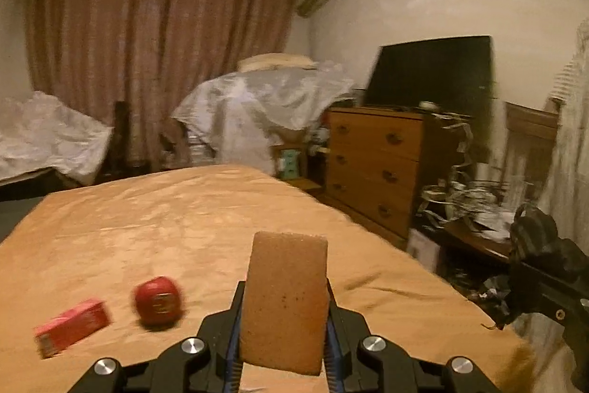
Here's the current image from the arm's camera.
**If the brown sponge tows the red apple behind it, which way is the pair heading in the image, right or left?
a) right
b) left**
a

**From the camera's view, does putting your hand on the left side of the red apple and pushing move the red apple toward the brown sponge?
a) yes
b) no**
a

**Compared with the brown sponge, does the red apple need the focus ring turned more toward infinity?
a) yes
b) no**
a

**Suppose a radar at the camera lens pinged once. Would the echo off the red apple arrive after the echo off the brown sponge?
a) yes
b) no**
a

